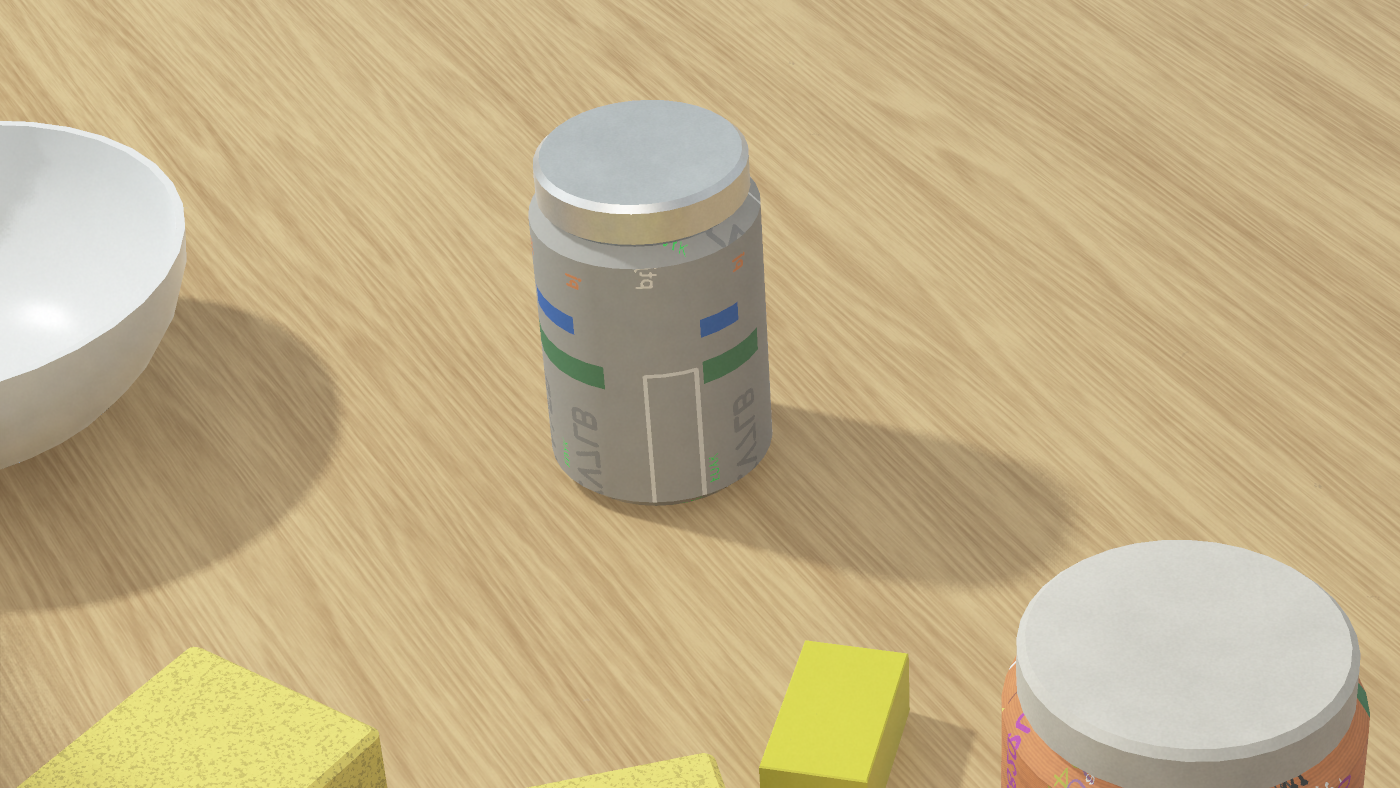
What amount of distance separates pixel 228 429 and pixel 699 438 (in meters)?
0.175

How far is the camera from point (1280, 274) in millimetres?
1075

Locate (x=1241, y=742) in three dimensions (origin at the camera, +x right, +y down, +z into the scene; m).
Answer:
(0.121, 0.078, 0.675)

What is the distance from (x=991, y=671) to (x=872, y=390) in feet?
0.496

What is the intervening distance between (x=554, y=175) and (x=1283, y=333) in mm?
275

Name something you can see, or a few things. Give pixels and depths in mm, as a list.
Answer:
- block (839, 719): 861 mm

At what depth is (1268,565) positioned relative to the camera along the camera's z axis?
0.725 meters

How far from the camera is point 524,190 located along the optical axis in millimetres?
1151

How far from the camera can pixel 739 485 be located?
3.254ft

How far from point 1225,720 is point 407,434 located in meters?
0.412

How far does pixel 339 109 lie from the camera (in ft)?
3.967

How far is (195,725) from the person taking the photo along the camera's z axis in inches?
33.56

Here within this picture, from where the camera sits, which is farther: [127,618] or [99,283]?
[99,283]

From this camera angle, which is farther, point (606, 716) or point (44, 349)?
point (44, 349)

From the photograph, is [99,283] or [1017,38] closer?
[99,283]

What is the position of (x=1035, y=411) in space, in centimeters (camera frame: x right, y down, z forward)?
(11.3, 0.6, 101.6)

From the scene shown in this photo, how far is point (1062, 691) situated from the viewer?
0.692 m

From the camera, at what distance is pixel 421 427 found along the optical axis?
40.48 inches
